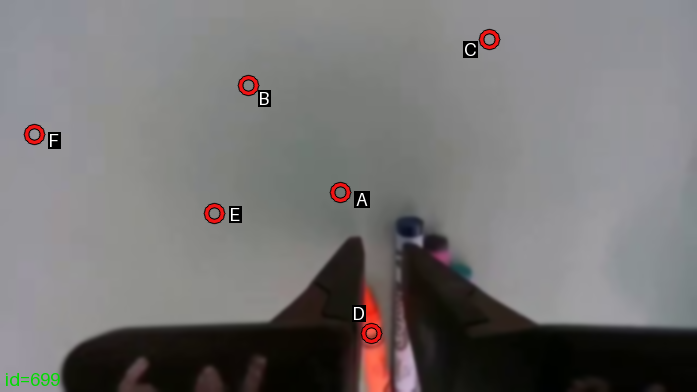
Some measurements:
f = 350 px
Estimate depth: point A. 11.7 cm
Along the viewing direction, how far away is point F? 9.7 cm
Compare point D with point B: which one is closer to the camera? point B
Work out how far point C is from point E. 10.1 cm
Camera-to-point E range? 11.3 cm
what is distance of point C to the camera 10.6 cm
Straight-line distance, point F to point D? 12.1 cm
